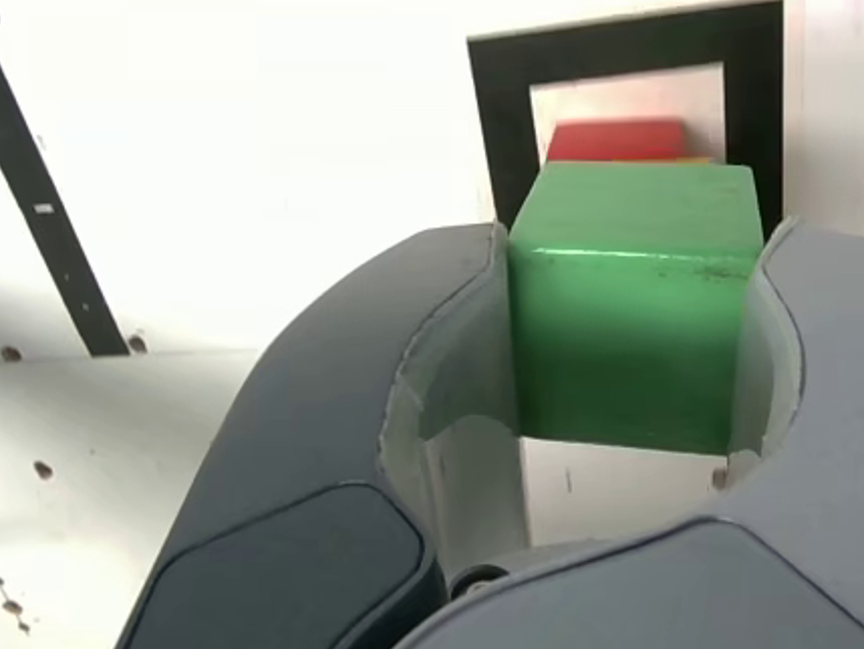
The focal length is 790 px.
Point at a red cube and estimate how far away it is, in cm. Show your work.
Position in the image: (615, 138)
Endpoints: (552, 140), (683, 140)
Size in pixels = 683 − 552 = 131 px
Real size ≈ 4.1 cm
Distance from the camera = focal length × real size ÷ size in pixels = 790 × 4.1 ÷ 131 = 24.7 cm
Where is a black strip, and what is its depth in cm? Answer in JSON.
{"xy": [21, 162], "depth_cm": 29.7}
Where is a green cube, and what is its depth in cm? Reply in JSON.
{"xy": [631, 299], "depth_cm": 12.0}
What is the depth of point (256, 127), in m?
0.276
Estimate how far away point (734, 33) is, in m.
0.238
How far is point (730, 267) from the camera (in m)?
0.116
